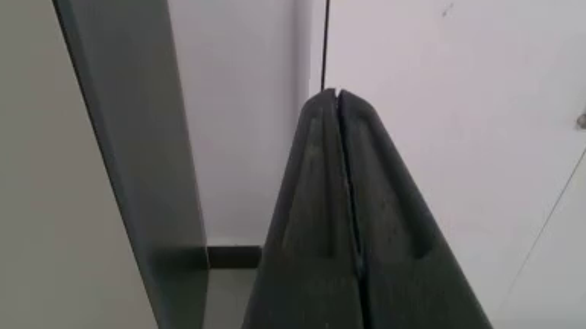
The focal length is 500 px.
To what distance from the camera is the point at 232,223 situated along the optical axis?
0.725 meters

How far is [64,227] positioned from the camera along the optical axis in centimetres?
38.1

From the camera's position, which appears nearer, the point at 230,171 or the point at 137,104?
the point at 137,104

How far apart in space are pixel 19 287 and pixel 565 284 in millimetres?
487

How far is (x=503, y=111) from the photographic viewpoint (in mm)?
287

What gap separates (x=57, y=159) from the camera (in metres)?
0.325

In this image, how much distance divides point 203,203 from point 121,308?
23.6 cm

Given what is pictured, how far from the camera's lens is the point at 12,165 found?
0.328 m

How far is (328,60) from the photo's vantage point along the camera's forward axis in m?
0.257

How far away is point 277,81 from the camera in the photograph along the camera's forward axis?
0.536 m

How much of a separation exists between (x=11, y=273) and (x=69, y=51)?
25.2 centimetres

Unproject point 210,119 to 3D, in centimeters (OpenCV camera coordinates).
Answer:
(-9.5, -5.2, 57.7)

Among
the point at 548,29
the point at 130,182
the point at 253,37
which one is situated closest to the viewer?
the point at 548,29

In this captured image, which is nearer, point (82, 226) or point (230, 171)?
point (82, 226)

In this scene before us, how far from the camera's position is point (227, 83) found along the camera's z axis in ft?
1.762

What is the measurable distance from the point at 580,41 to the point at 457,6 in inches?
2.88

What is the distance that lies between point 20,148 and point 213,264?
500 mm

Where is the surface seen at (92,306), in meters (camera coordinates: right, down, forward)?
(-0.187, 0.132, 0.472)

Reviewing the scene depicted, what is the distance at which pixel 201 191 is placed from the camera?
0.675 m

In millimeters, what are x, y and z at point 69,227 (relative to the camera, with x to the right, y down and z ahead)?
(-170, 48, 381)

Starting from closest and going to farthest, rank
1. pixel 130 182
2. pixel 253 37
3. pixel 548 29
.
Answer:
pixel 548 29
pixel 130 182
pixel 253 37

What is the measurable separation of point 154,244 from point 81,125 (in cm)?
17.1

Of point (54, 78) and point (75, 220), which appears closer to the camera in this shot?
point (54, 78)
